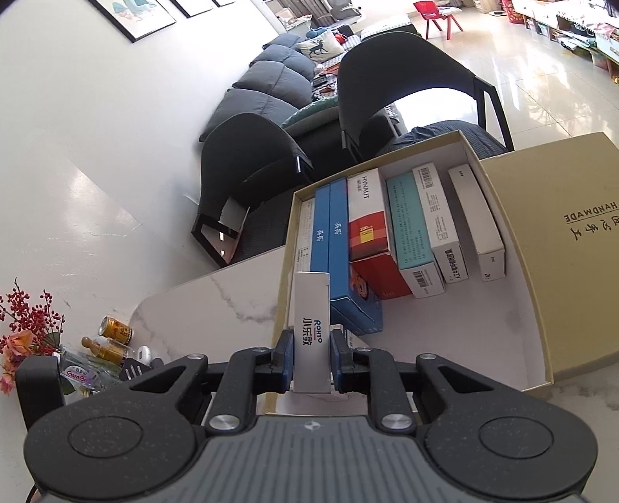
- Pick the nearer of the point at column 296, row 93 and the point at column 436, row 150.
- That's the point at column 436, row 150.
- Which has more distance from the camera: the point at column 541, row 177 or the point at column 135, row 166?
- Looks like the point at column 135, row 166.
- does the camera sit more than 50 centimetres from the point at column 151, row 88
- yep
- At what distance from the camera does the point at column 178, row 251 appear?
- Estimated at 104.1 centimetres.
- Let me know the depth of the point at column 302, row 98.
- Around 180.3 centimetres.
